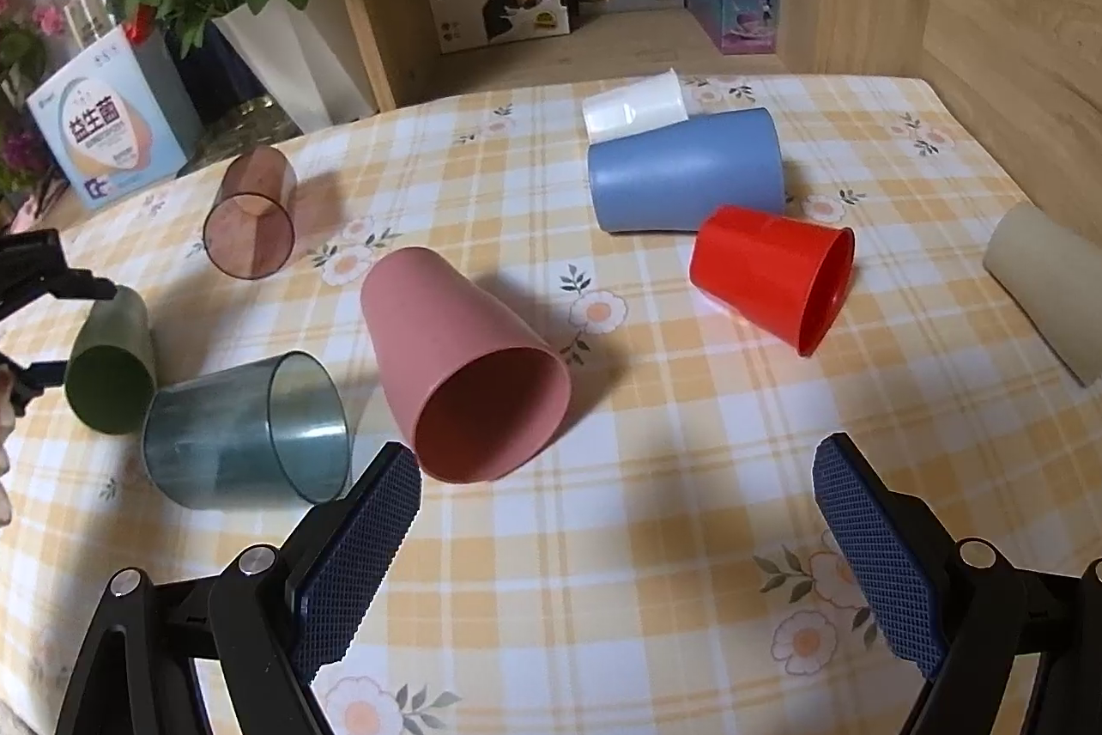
If the white cup located at (646,104) were moved halfway toward the pink cup located at (475,387), would it then be left of the pink cup located at (475,387) in the camera's view?
no
Reading the scene left to right like a line of text, which comes first, the pink cup located at (475,387) or the red cup located at (780,270)?
the pink cup
